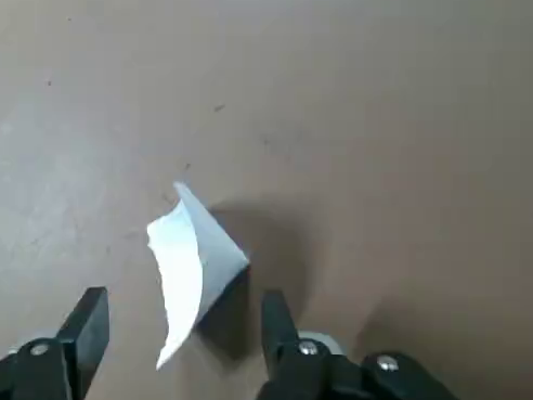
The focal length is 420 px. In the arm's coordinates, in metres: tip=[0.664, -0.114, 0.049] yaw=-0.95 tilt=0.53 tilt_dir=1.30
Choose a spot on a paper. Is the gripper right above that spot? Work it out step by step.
Paper: pixel (199, 258)
Going straight down, the gripper lands at: (199, 302)
Gap right in the image ≈ 0.004 m
Gap up in the image ≈ 0.017 m
Image right, in the arm's axes = (cos(yaw), sin(yaw)) = (cos(-0.95), sin(-0.95)) = (0.582, -0.813)
Image up, in the arm's axes = (-sin(yaw), cos(yaw)) = (0.813, 0.582)
Move = gap right × image right + gap up × image up = 0.004 × (0.582, -0.813) + 0.017 × (0.813, 0.582) = (0.016, 0.007) m
Goal = tip + move = (0.664, -0.114) + (0.016, 0.007) = (0.680, -0.107) m
Distance to move = √(0.016² + 0.007²) = 0.017 m
Lined up (within 0.02 m)? 0.017 < 0.02, so yes
